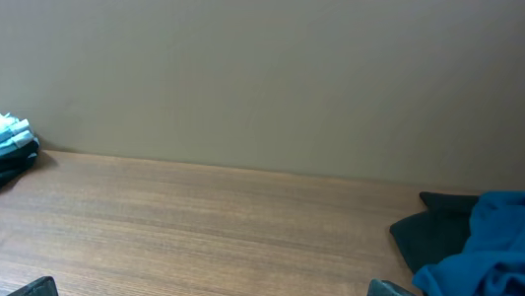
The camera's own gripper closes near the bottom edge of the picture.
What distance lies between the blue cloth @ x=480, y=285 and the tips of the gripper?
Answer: I estimate 11.5 in.
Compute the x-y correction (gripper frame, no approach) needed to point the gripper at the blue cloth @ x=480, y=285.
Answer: Shift 8.8 in right and 5.0 in down.
